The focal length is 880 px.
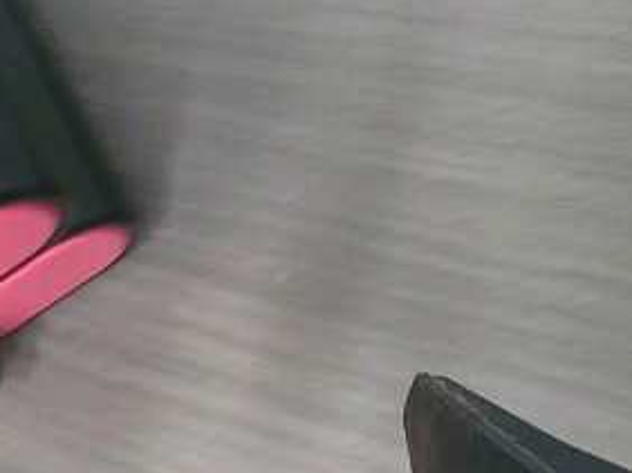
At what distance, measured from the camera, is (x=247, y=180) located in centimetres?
36.7

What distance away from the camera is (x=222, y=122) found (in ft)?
1.22

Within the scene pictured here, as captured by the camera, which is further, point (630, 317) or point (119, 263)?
point (119, 263)

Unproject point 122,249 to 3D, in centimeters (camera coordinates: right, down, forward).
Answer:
(-8.0, 0.5, 35.7)

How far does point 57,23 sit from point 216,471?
215 millimetres

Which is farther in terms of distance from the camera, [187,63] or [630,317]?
[187,63]

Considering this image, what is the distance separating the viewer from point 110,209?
1.088ft

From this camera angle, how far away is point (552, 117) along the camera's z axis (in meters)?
0.34

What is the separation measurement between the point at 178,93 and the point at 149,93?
0.046 ft

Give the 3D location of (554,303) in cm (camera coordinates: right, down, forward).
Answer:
(8.5, 2.5, 33.5)

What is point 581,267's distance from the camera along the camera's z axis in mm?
335

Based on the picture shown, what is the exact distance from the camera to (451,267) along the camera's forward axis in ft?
1.13

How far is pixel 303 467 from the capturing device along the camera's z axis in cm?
34.6

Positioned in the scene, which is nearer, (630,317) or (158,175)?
(630,317)

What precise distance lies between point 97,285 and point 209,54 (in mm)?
111

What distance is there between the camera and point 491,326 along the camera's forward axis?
1.111 ft

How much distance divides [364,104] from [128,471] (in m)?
0.18

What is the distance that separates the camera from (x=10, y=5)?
360 mm

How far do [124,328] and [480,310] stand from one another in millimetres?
146

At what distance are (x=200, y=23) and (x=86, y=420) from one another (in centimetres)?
17.9

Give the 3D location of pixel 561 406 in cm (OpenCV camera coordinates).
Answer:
(8.6, 6.1, 33.0)
